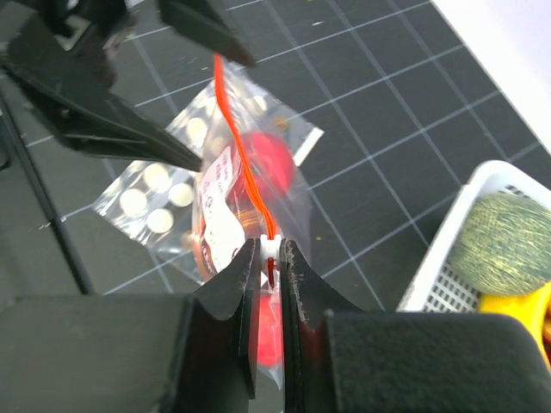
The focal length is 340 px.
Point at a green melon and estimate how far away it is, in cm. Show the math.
Pixel: (500, 254)
Endpoints: (499, 194), (499, 295)
Size in pixels = 295 - 194 = 101 px
True size ≈ 11.2 cm
Depth = focal length * true size / size in pixels = 340 * 11.2 / 101 = 37.7 cm
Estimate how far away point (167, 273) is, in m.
0.40
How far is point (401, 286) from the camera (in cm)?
44.3
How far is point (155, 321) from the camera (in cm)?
3.3
